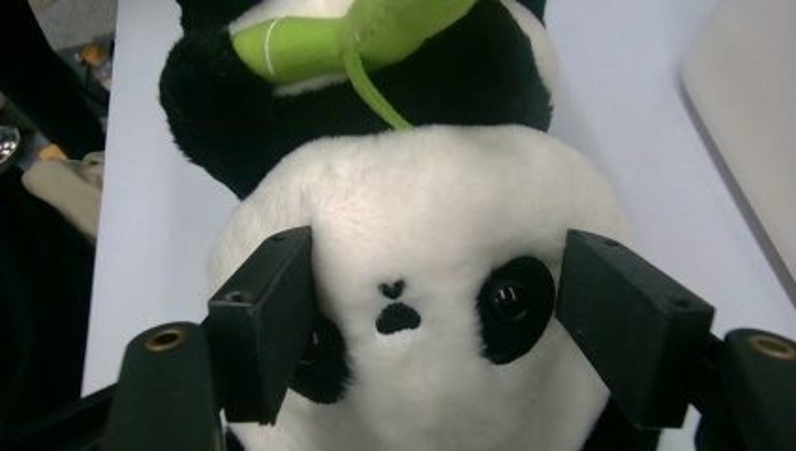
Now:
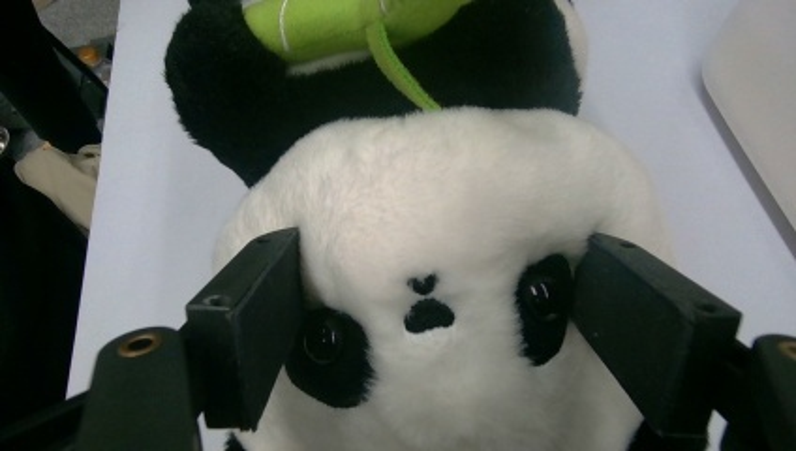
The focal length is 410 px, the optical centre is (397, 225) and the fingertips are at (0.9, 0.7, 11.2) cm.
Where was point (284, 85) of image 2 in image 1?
[271, 106]
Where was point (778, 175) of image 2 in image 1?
[749, 177]
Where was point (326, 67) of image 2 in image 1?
[310, 88]
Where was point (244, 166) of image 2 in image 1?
[236, 181]
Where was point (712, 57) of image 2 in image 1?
[691, 58]
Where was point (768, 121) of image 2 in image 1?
[740, 123]
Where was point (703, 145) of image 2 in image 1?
[682, 146]
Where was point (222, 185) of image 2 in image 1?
[219, 195]
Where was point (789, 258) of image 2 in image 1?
[760, 257]
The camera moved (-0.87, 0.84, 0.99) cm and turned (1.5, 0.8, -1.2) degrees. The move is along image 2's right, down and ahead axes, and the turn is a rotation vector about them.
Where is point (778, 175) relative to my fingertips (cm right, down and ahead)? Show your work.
Match in image 1: (749, 177)
Lens distortion: small
With the camera's turn undone = (749, 177) rotated by (-1.5, -0.8, 1.2) degrees = (739, 196)
Disparity in x = 739 - 778 = -39 px
Pixels from centre = 739 - 397 = 342 px
Depth = (focal length * move right - pixels from centre * move ahead) / disparity = (410 * (-0.87) - 342 * 0.99) / (-39) = (-356.7 - 338.58) / (-39) = -695.28 / (-39) = 17.8 cm
Right of the camera ≈ 16.7 cm
Down from the camera ≈ -2.2 cm
Offset = (right, down, depth) - fingertips = (16.7, -2.2, 17.8) - (0.9, 0.7, 11.2) = (15.8, -2.9, 6.6) cm
If I closed now, would that point be between the fingertips? no
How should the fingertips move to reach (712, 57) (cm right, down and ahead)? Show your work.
Match in image 1: (691, 58)
Lens distortion: small
With the camera's turn undone = (691, 58) rotated by (-1.5, -0.8, 1.2) degrees = (683, 78)
Disparity in x = 683 - 712 = -29 px
Pixels from centre = 683 - 397 = 286 px
Depth = (focal length * move right - pixels from centre * move ahead) / disparity = (410 * (-0.87) - 286 * 0.99) / (-29) = (-356.7 - 283.14) / (-29) = -639.84 / (-29) = 22.1 cm
Right of the camera ≈ 17.2 cm
Down from the camera ≈ -9.2 cm
Offset = (right, down, depth) - fingertips = (17.2, -9.2, 22.1) - (0.9, 0.7, 11.2) = (16.3, -9.9, 10.9) cm
If I closed now, would that point be between the fingertips? no
